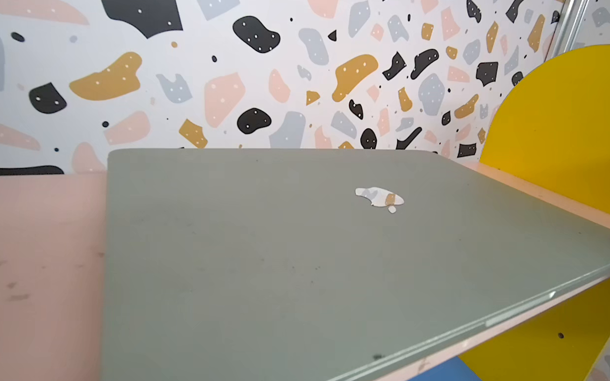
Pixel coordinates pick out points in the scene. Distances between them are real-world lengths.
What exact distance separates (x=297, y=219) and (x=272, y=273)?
4.8cm

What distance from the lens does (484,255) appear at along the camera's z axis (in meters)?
0.160

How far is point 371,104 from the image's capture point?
42.6 centimetres

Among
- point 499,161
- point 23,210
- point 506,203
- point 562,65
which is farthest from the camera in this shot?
point 499,161

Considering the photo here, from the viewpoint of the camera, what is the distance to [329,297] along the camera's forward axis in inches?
4.80

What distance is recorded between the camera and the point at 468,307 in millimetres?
123

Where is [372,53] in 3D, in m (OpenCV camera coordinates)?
(0.083, -0.151, 0.401)

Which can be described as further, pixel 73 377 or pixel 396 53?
pixel 396 53

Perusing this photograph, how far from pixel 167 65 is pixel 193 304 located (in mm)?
262

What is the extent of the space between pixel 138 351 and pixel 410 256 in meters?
0.113

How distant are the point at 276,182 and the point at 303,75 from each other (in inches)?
7.35

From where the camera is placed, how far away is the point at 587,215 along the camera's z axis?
0.258 m

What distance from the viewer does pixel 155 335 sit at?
102mm

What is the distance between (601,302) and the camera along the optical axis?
28.3 cm

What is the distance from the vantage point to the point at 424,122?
0.479 m

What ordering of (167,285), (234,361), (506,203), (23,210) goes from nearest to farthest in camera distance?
(234,361) → (167,285) → (23,210) → (506,203)

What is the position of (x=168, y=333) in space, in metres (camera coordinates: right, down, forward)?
(-0.041, 0.041, 0.103)

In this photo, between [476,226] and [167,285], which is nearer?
[167,285]

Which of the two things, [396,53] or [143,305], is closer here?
[143,305]

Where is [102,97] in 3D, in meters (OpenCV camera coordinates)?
(-0.165, -0.070, 0.307)

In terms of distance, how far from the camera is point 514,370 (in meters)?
0.363

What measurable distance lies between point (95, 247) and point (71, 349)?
5.6 cm

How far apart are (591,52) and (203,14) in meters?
0.354
